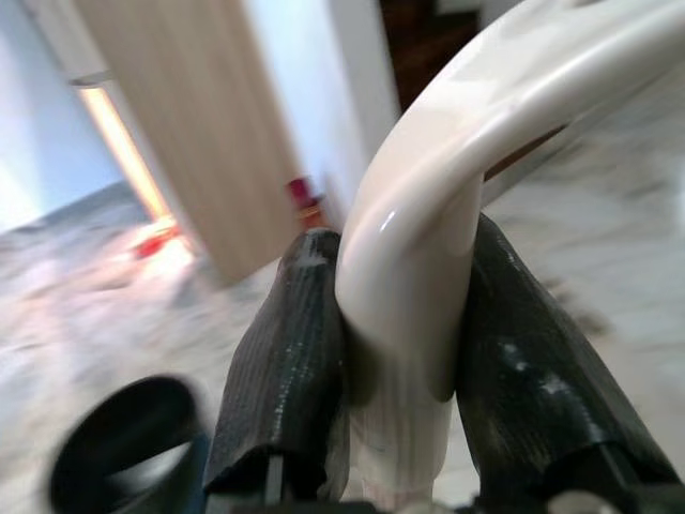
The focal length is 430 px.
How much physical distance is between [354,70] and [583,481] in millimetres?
1049

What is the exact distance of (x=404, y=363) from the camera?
0.220 feet

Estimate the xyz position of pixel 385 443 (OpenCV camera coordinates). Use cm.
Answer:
(0.8, 3.8, 8.6)

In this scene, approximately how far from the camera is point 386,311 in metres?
0.061

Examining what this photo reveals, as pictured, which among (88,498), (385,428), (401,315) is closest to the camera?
(401,315)

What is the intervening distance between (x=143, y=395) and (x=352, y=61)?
85.4cm

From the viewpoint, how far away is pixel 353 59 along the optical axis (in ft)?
3.309

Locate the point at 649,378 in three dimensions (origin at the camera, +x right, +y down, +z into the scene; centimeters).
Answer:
(58.8, 24.5, 82.7)

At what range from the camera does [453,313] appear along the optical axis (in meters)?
0.063

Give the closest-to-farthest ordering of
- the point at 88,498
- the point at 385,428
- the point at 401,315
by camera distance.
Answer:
the point at 401,315
the point at 385,428
the point at 88,498

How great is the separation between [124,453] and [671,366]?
3.556ft

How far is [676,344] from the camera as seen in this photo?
863mm

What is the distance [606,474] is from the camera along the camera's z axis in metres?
0.078

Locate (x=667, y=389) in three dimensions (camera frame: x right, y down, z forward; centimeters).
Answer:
(60.6, 25.9, 80.5)

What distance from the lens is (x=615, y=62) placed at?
2.96 inches

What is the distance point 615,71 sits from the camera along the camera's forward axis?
7.6 centimetres

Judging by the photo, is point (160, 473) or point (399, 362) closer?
point (399, 362)

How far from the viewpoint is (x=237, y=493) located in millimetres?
89

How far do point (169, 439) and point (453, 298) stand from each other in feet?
3.167

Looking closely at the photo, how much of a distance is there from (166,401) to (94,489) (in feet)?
0.644

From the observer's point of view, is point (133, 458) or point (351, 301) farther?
point (133, 458)

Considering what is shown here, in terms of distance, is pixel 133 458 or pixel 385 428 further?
pixel 133 458

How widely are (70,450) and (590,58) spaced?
980 mm
